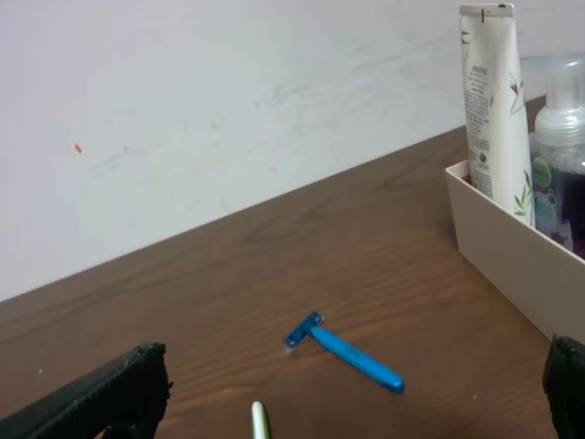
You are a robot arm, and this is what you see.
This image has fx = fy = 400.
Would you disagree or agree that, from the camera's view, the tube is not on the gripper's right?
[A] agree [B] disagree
[B] disagree
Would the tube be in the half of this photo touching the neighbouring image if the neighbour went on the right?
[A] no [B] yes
[B] yes
